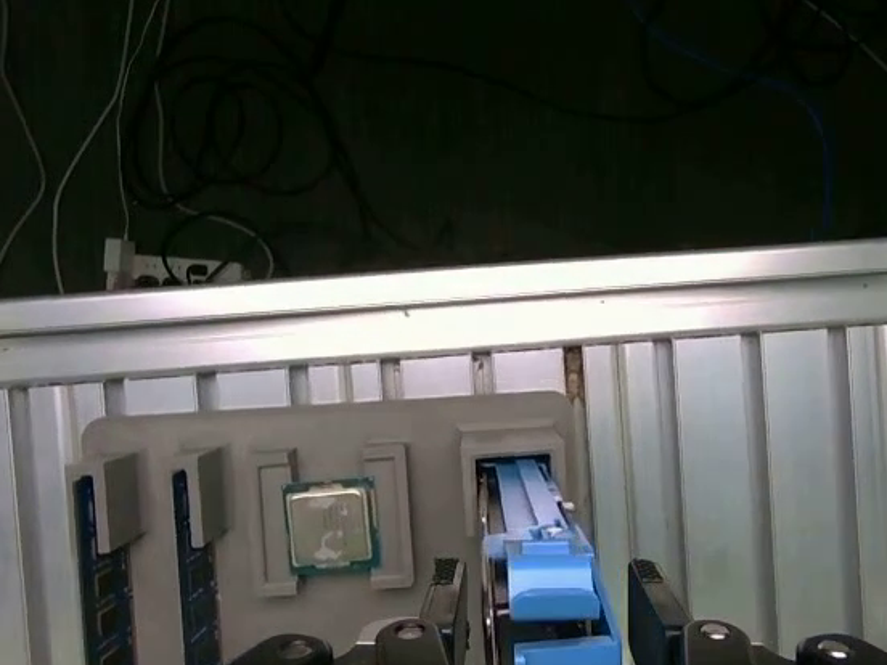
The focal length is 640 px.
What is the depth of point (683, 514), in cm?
28.2
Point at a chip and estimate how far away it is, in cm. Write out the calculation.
Position in the image: (330, 514)
Edges: (328, 482), (334, 570)
Size in pixels = sqrt((334 - 328)^2 + (570 - 482)^2) = 88 px
Real size: about 3.6 cm
Distance from the camera = focal length * real size / size in pixels = 640 * 3.6 / 88 = 26.2 cm
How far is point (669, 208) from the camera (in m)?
1.118
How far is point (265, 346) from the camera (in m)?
0.274
